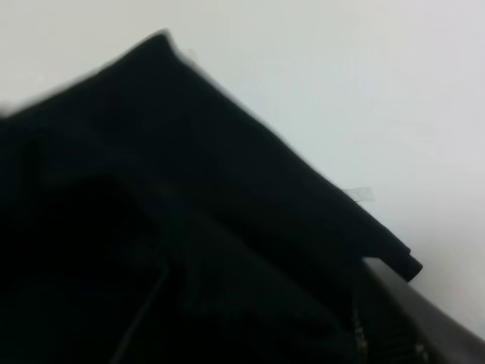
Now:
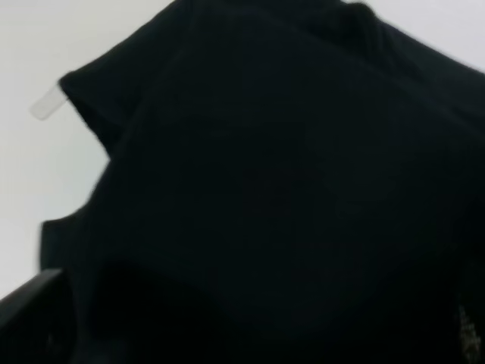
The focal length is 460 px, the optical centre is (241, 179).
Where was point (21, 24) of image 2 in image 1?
out of view
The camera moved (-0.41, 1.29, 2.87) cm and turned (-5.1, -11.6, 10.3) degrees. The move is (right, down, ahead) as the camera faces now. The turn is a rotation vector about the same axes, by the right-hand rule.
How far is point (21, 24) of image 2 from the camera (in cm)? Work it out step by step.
Match in image 1: out of view, so can't triangulate
Depth by eye ≈ 26.8 cm
